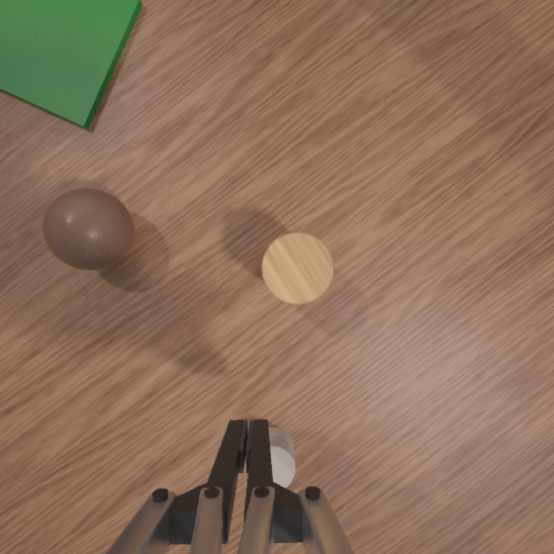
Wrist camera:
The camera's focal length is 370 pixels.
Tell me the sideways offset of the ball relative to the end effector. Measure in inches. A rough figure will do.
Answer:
3 to the left
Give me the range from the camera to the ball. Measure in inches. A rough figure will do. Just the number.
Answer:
7
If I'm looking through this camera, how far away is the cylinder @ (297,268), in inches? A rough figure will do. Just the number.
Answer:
6
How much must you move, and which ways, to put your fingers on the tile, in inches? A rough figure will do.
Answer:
4 to the left, then 8 up, then 2 forward
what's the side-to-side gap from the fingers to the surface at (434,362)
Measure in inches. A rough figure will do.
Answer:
4 to the right
